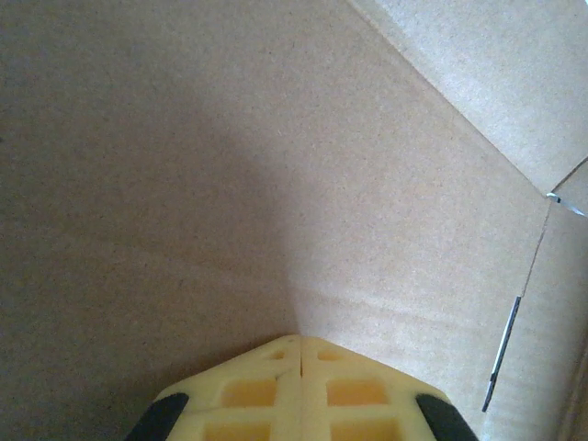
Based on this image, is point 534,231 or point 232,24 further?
point 534,231

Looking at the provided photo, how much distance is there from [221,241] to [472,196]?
100 mm

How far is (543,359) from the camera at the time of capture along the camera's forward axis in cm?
20.7

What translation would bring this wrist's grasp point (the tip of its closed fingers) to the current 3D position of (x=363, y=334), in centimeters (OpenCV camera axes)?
(2.0, 0.0, 1.8)

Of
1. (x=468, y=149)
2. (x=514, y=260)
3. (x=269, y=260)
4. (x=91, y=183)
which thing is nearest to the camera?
(x=91, y=183)

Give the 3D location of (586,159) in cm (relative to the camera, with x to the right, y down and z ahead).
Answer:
(14.1, -3.0, 17.2)

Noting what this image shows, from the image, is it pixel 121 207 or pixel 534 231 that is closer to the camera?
pixel 121 207

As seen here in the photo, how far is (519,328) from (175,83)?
19.2 cm

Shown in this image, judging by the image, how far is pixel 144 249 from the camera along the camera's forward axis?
0.230 ft

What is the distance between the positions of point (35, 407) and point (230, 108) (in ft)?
0.217

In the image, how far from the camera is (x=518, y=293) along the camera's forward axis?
0.172 metres

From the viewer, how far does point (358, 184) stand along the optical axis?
3.95 inches

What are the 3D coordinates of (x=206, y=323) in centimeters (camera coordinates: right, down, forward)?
(-1.9, 2.2, 8.0)

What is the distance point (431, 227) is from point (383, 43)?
0.060 metres

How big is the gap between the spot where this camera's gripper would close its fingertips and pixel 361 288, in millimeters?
28

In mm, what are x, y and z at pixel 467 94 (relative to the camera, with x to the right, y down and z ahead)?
(58, -42, 119)

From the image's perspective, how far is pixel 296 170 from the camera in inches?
3.44

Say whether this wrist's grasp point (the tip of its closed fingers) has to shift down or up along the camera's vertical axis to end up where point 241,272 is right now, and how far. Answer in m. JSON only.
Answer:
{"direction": "up", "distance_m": 0.023}

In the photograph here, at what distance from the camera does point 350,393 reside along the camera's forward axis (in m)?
0.073

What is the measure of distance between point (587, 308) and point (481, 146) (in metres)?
0.183

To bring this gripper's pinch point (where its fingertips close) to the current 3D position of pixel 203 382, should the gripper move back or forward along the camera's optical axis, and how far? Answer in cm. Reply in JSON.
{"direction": "back", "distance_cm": 2.5}

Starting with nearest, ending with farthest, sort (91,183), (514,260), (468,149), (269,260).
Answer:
(91,183)
(269,260)
(468,149)
(514,260)

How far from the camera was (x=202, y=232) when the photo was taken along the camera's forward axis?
0.076 metres

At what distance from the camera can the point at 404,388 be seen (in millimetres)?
66

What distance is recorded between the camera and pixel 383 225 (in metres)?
0.109

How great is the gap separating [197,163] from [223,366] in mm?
42

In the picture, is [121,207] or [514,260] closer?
[121,207]
